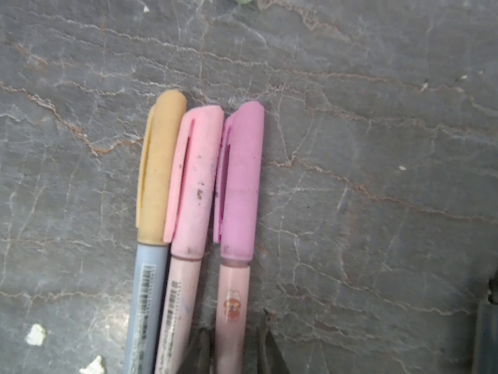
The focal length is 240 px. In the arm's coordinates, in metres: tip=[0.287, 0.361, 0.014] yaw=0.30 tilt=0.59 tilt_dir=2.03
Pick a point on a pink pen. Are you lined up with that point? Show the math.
Pink pen: at (238, 179)
Where the gripper would land: (230, 344)
Offset right in the image ≈ 0.004 m
Offset up in the image ≈ 0.060 m
Image right, in the arm's axes = (cos(yaw), sin(yaw)) = (cos(0.30), sin(0.30)) = (0.955, 0.296)
Image up, in the arm's axes = (-sin(yaw), cos(yaw)) = (-0.296, 0.955)
Move = offset right * image right + offset up * image up = 0.004 * (0.955, 0.296) + 0.060 * (-0.296, 0.955) = (-0.014, 0.058) m
Target = tip + move = (0.287, 0.361) + (-0.014, 0.058) = (0.273, 0.419) m
Length of the move = sqrt((-0.014)^2 + 0.058^2) = 0.060 m
Lined up (within 0.02 m)? 0.060 >= 0.02, so no
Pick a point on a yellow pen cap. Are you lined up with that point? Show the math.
Yellow pen cap: at (167, 111)
Where the gripper would land: (230, 344)
Offset right in the image ≈ -0.024 m
Offset up in the image ≈ 0.085 m
Image right, in the arm's axes = (cos(yaw), sin(yaw)) = (cos(0.30), sin(0.30)) = (0.955, 0.296)
Image up, in the arm's axes = (-sin(yaw), cos(yaw)) = (-0.296, 0.955)
Move = offset right * image right + offset up * image up = -0.024 * (0.955, 0.296) + 0.085 * (-0.296, 0.955) = (-0.048, 0.074) m
Target = tip + move = (0.287, 0.361) + (-0.048, 0.074) = (0.239, 0.435) m
Length of the move = sqrt((-0.048)^2 + 0.074^2) = 0.088 m
Lined up (within 0.02 m)? 0.088 >= 0.02, so no
